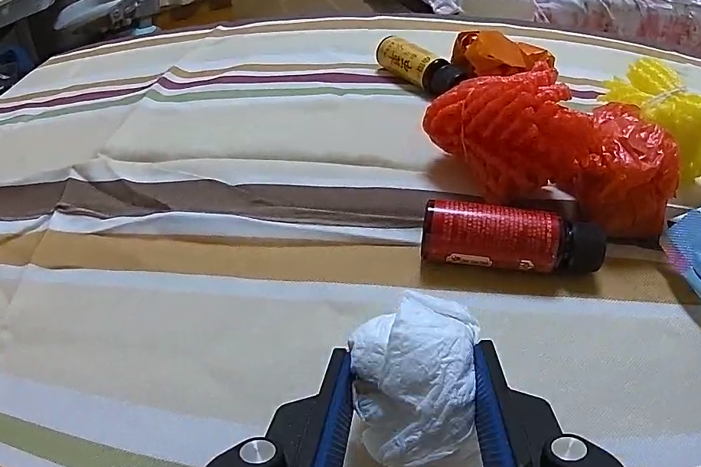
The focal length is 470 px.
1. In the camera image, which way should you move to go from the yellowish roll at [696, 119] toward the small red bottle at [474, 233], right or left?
Left.
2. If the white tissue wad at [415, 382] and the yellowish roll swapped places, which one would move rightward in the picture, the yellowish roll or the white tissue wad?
The white tissue wad.
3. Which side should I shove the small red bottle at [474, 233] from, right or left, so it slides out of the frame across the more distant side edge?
Right.
